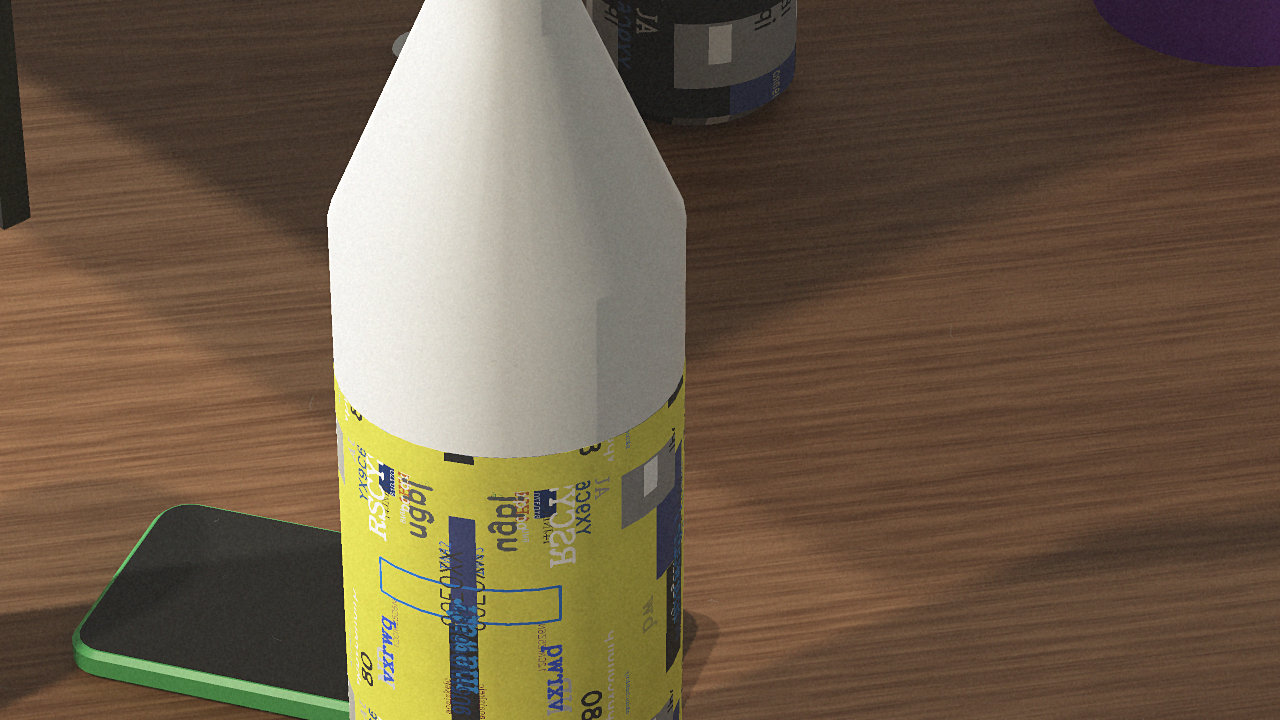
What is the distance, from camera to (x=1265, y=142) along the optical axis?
4.219 ft

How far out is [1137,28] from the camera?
1334 mm

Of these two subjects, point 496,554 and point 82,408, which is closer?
point 496,554

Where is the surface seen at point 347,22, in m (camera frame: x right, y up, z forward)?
(-0.093, 0.107, 1.347)

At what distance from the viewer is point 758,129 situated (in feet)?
4.238

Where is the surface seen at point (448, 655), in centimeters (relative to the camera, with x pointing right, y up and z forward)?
(-4.1, -6.4, 91.5)

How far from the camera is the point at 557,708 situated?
0.922 m

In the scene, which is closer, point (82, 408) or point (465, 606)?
point (465, 606)

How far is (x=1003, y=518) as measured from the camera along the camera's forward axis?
44.20 inches

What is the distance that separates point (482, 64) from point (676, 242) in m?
0.061

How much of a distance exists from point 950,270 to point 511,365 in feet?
1.226

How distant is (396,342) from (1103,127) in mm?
464

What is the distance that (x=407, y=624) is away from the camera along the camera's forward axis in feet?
3.007

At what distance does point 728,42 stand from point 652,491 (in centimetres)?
38.6

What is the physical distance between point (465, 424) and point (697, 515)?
0.250 meters

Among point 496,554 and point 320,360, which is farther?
point 320,360

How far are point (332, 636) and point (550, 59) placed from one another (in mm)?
253

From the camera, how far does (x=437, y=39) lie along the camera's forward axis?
859 millimetres

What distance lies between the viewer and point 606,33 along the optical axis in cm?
128.3

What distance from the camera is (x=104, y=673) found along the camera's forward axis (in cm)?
106.2

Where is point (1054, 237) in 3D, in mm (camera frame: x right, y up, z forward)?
(122, 36, 1240)
